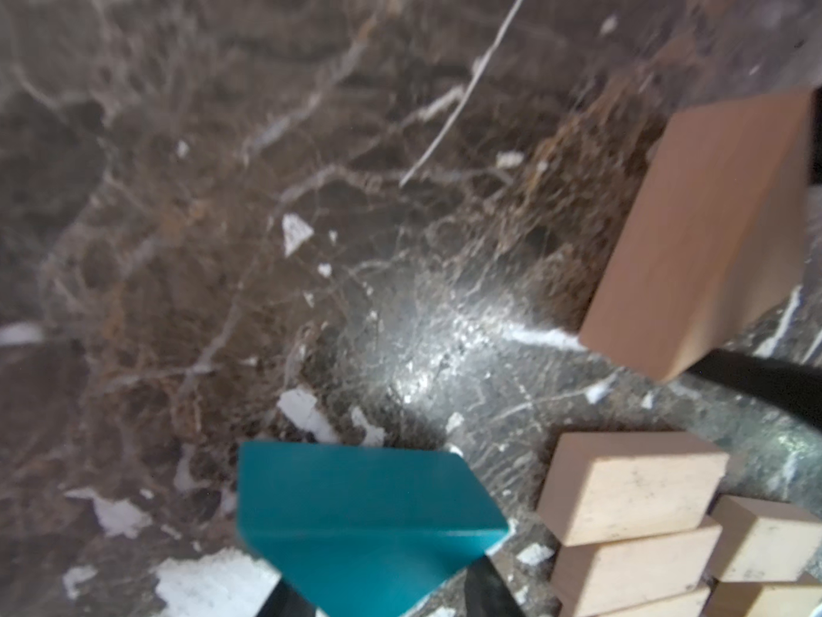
required vertical gripper shift to the blue triangle at (364, 524), wrist frame: 1.1 inches up
the blue triangle at (364, 524) lateral offset from jaws: 0.2 inches to the left
the blue triangle at (364, 524) camera range: 2.8 inches
